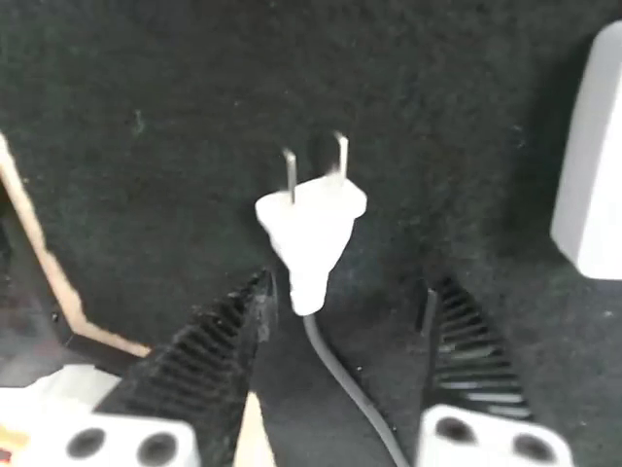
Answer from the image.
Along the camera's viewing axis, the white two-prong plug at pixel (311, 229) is 10.6cm out.
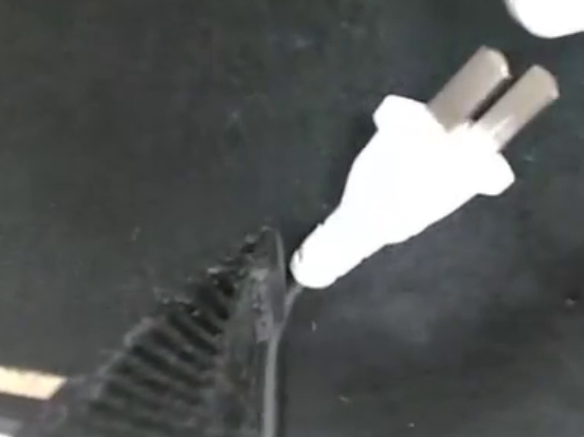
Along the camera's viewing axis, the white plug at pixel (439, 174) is 11.0cm out.
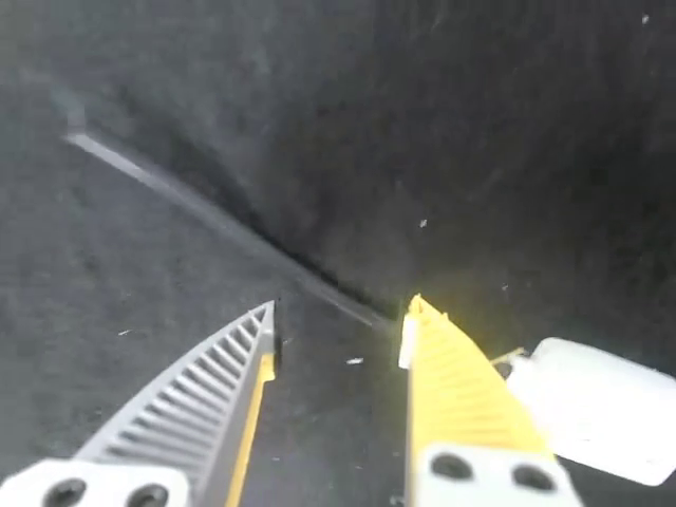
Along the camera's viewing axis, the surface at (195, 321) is 14.3cm out.
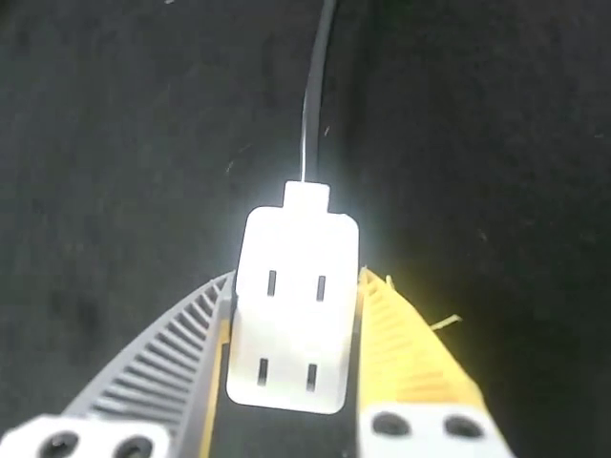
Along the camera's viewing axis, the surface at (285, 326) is 11.3cm out.
